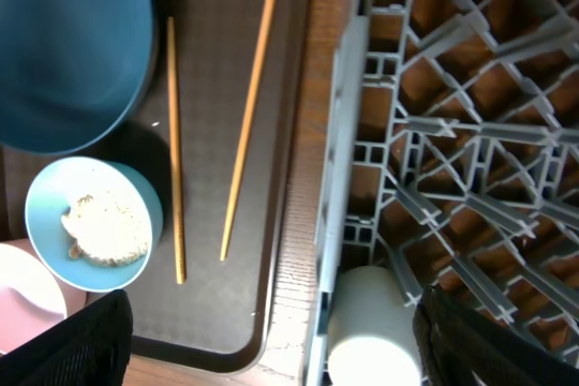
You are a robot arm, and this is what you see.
### Does the end effector have to travel left to line up with the brown serving tray @ (x=209, y=290)? Reply YES or NO.
YES.

### Depth of the brown serving tray @ (x=209, y=290) from the viewer?
13 inches.

